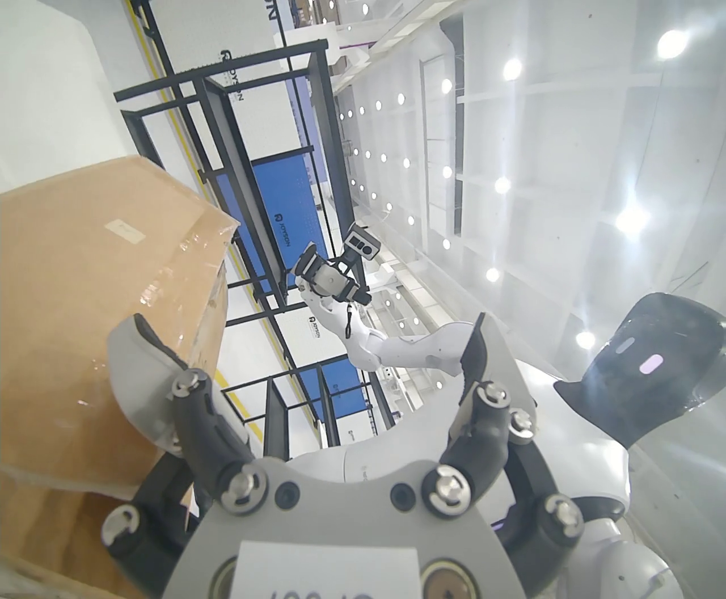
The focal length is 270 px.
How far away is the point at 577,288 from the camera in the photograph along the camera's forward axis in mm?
3800

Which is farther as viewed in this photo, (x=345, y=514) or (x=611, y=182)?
(x=611, y=182)

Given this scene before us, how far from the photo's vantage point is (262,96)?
7.925 feet

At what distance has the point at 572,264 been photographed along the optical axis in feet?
12.42

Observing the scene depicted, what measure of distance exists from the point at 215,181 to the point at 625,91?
15.101 feet

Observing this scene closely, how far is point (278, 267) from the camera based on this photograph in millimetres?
1175

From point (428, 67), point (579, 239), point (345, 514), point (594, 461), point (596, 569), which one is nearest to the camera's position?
point (345, 514)

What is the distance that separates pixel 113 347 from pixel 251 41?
310.4 cm

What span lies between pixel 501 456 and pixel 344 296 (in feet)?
1.39

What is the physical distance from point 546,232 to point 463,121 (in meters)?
2.38

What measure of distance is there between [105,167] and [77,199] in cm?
7.0

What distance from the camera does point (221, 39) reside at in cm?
208.9

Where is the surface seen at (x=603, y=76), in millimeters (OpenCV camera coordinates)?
(2991, -2655, 2807)

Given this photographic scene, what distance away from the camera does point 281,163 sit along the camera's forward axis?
2694mm

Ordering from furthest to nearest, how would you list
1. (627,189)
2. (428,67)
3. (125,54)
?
1. (428,67)
2. (627,189)
3. (125,54)

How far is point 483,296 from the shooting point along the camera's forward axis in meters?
5.40

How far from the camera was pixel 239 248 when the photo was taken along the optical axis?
3033mm

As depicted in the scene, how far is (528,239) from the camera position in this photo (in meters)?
4.25

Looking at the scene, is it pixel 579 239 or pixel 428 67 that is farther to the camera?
pixel 428 67

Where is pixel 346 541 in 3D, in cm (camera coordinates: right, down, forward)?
(0.0, 4.5, 4.9)

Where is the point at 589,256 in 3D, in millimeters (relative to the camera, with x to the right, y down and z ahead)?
(3324, -654, 3572)

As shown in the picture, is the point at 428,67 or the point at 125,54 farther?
the point at 428,67

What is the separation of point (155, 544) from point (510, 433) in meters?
0.10
